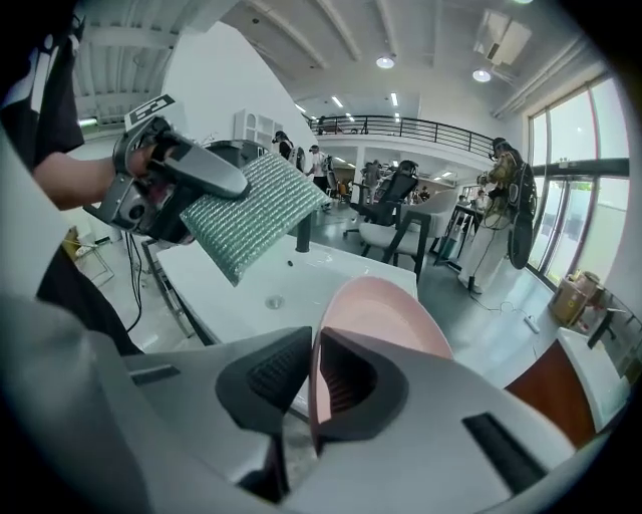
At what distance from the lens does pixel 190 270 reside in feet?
1.006

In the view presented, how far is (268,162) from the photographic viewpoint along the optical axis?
0.133 metres

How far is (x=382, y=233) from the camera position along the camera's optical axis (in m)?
0.869

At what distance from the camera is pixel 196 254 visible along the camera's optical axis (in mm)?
378

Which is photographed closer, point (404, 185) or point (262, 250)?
point (262, 250)

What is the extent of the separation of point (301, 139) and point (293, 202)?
4.176 meters

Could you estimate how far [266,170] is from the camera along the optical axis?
5.14 inches

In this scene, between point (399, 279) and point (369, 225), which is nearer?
point (399, 279)

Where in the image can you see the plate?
(387,311)

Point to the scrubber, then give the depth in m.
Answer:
(253, 213), 0.121 m

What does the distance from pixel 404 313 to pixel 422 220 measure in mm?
616

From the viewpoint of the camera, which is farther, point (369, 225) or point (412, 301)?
point (369, 225)

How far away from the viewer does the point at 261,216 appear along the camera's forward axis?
0.402ft

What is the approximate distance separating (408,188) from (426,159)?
174.06 inches

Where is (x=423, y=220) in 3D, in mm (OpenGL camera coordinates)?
(470, 150, -597)

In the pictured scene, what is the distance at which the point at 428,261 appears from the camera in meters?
1.692

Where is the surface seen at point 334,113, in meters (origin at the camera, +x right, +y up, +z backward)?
(0.534, 5.177, -4.393)

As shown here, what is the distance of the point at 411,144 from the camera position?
3822 millimetres
